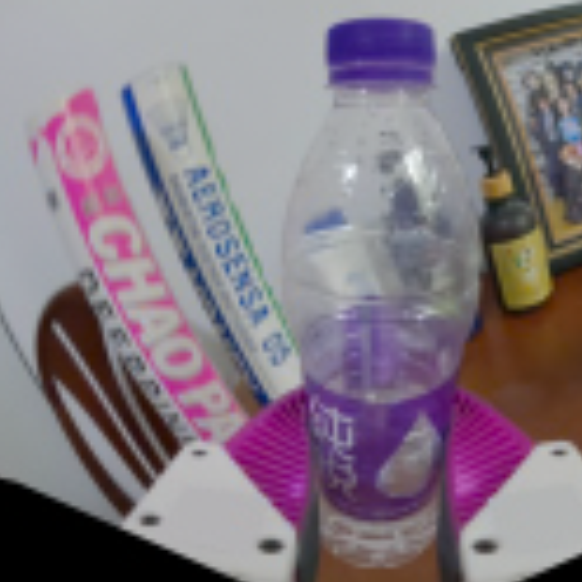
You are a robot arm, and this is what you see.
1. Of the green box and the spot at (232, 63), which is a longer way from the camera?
green box not visible
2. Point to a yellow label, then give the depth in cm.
(518, 251), 39.5 cm
